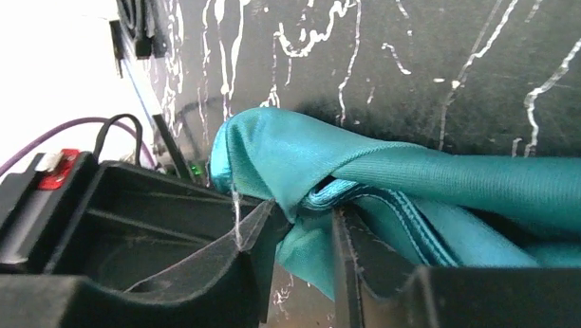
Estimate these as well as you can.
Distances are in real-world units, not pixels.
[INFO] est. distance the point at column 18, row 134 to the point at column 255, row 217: 62.6 cm
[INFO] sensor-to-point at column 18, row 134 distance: 62.4 cm
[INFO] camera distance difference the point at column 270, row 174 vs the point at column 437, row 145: 4.3 cm
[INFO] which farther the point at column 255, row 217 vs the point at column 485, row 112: The point at column 255, row 217
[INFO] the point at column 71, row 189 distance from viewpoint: 15.8 cm
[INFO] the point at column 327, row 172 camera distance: 12.2 cm
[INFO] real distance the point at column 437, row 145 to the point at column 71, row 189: 13.1 cm
